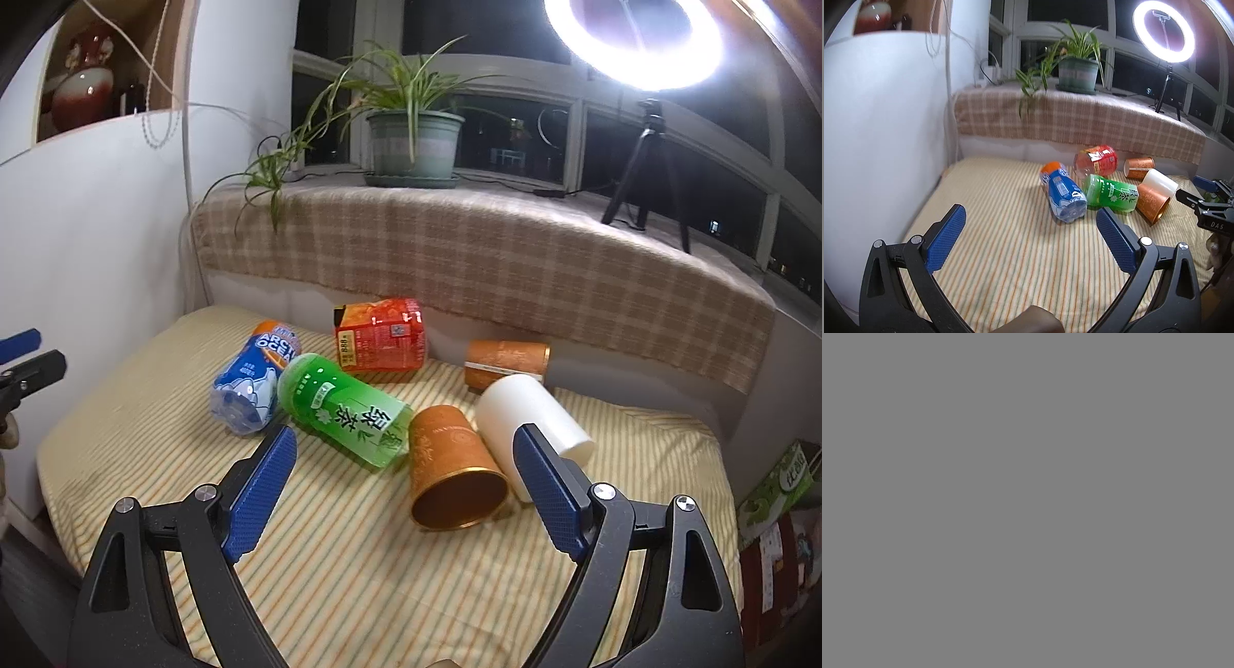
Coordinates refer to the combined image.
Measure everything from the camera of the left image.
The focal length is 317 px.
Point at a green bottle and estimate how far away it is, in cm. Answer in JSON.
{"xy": [344, 412], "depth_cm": 24.2}
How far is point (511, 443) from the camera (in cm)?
22.1
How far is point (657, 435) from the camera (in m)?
0.260
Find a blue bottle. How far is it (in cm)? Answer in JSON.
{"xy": [251, 381], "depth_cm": 25.7}
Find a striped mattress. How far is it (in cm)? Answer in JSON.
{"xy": [359, 566], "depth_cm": 18.1}
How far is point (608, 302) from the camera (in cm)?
28.5
